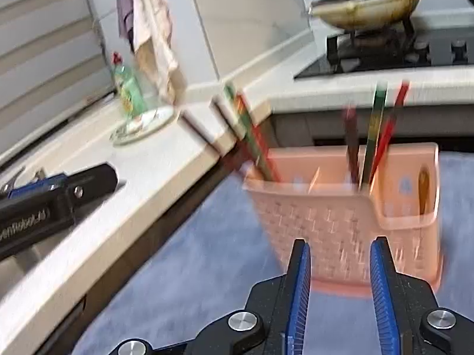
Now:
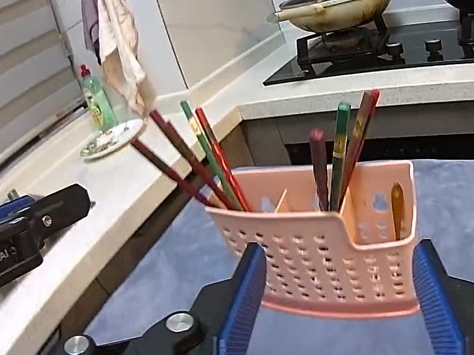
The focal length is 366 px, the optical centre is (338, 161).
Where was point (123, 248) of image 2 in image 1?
[152, 226]
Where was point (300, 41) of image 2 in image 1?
[330, 39]
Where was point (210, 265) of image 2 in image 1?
[238, 243]
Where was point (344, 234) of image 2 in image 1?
[372, 214]
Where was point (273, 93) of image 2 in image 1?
[303, 88]
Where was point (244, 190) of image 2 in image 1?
[278, 169]
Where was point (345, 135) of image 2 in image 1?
[379, 117]
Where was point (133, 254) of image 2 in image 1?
[160, 233]
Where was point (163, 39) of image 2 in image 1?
[197, 31]
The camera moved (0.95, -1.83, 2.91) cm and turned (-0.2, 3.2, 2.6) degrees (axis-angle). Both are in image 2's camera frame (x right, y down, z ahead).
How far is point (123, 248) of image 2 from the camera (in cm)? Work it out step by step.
In image 1: (152, 226)
Lens distortion: too large to triangulate
Estimated depth ≈ 52.0 cm
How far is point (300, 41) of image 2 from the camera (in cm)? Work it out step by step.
In image 1: (330, 39)
Lens distortion: too large to triangulate
Estimated depth ≈ 96.4 cm
